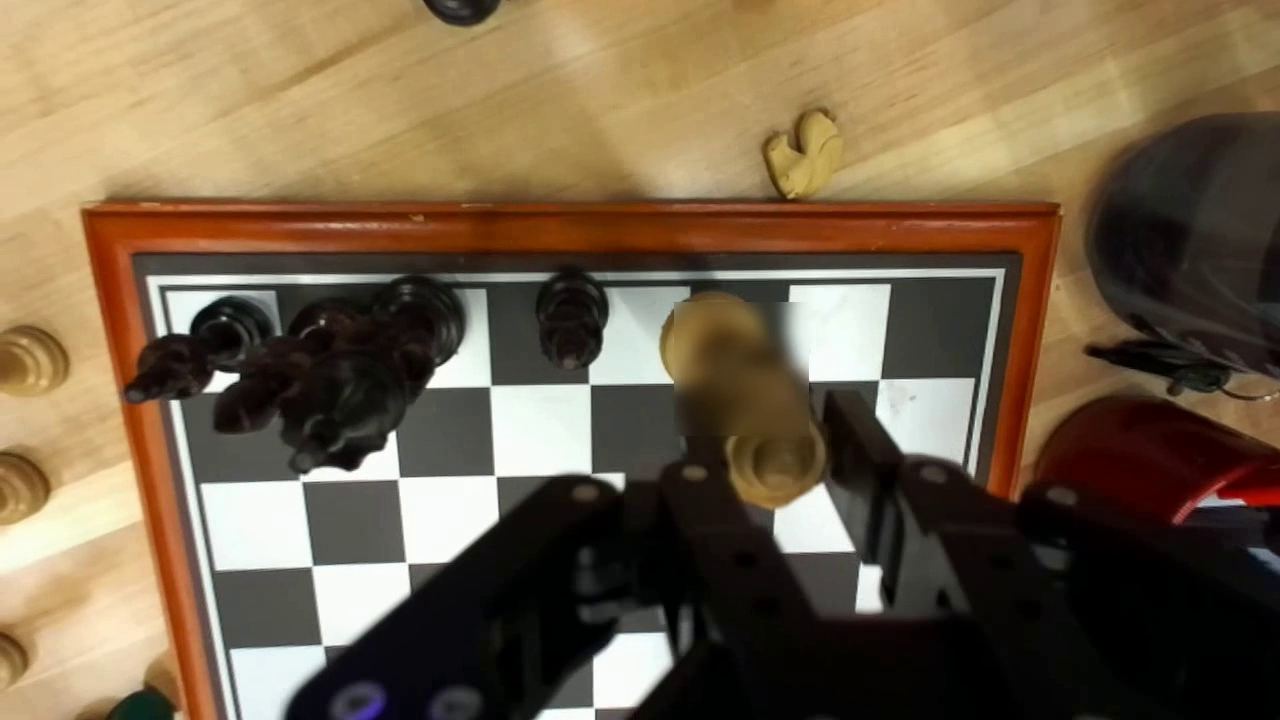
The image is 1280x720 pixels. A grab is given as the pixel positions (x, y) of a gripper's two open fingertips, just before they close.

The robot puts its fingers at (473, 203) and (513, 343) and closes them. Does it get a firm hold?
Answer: No

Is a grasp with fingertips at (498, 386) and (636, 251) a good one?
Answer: No

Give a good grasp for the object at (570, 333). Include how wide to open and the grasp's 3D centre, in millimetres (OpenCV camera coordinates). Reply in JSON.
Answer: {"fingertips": [[560, 268], [584, 376]], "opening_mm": 39, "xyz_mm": [-24, -13, 254]}

